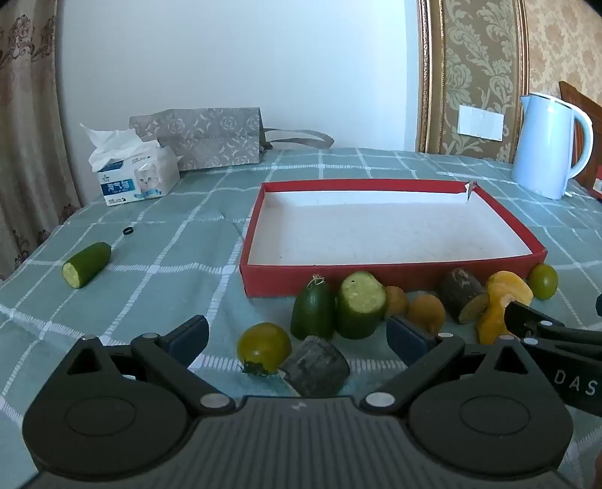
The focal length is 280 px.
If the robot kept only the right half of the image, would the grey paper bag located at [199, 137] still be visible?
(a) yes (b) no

b

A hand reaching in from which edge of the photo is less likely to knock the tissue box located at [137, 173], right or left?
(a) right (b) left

a

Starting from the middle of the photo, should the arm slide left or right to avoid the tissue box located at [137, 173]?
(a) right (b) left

a

